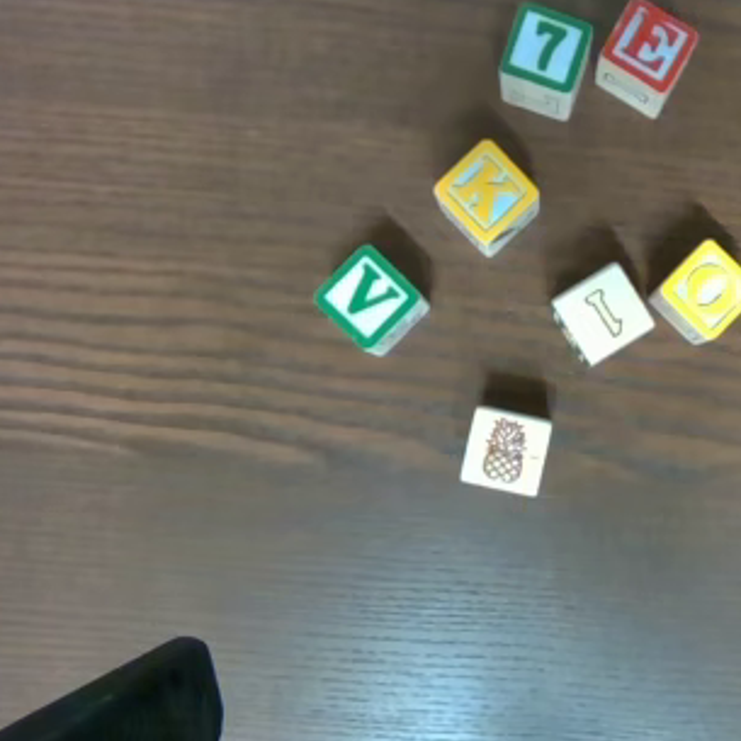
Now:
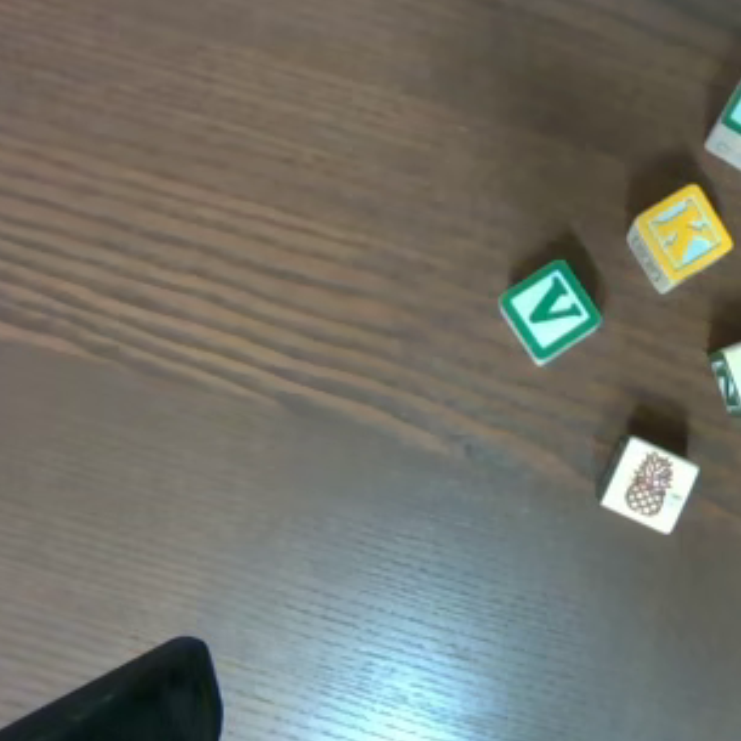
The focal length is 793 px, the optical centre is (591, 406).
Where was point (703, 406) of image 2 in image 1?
[556, 361]
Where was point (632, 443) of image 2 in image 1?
[480, 413]
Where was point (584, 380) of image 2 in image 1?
[429, 360]
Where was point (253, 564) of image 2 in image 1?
[139, 613]
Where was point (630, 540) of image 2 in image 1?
[508, 510]
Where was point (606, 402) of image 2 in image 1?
[456, 377]
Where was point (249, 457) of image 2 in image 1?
[110, 509]
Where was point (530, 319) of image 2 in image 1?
[349, 311]
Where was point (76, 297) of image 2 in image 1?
out of view
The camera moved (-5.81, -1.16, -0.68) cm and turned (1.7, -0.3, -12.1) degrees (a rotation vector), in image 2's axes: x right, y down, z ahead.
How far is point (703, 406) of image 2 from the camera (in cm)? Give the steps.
Match in image 1: (556, 361)
Lens distortion: small
Without the rotation = (556, 361) rotated by (-1.7, 0.3, 12.1) degrees = (568, 379)
Shift in x = 568 − 703 = -135 px
Pixels from centre = 568 − 591 = -23 px
Depth = (focal length × move right − pixels from centre × move ahead) / shift = (793 × (-5.81) − (-23) × (-0.68)) / (-135) = (-4607.33 − 15.64) / (-135) = -4622.97 / (-135) = 34.2 cm
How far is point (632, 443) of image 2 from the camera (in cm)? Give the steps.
Match in image 1: (480, 413)
Lens distortion: small
Without the rotation = (480, 413) rotated by (-1.7, 0.3, 12.1) degrees = (483, 413)
Shift in x = 483 − 632 = -149 px
Pixels from centre = 483 − 591 = -108 px
Depth = (focal length × move right − pixels from centre × move ahead) / shift = (793 × (-5.81) − (-108) × (-0.68)) / (-149) = (-4607.33 − 73.44) / (-149) = -4680.77 / (-149) = 31.4 cm
